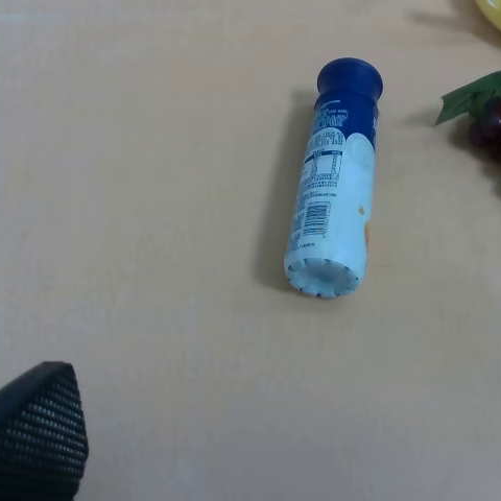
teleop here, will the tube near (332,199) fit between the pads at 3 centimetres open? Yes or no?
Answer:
no
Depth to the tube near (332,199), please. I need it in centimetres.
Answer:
approximately 38.6 centimetres
